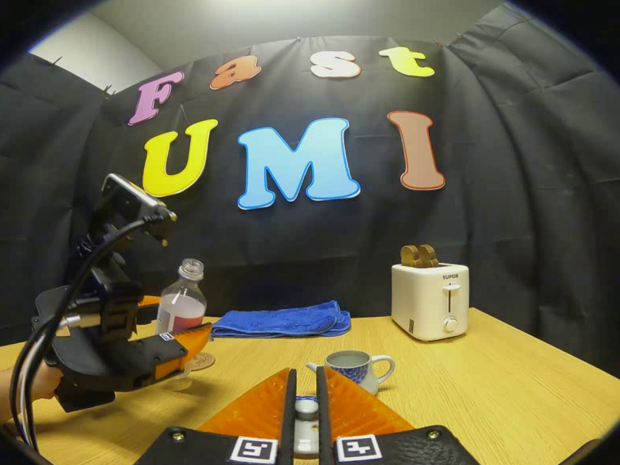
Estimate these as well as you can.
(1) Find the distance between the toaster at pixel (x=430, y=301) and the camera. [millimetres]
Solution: 418 millimetres.
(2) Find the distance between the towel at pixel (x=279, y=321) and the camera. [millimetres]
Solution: 573 millimetres.
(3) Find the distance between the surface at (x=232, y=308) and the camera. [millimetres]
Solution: 697 millimetres.
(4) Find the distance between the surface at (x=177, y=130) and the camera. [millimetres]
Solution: 789 millimetres.
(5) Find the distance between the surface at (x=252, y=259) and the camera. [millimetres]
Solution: 698 millimetres.
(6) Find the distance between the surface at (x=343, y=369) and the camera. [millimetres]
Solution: 240 millimetres.
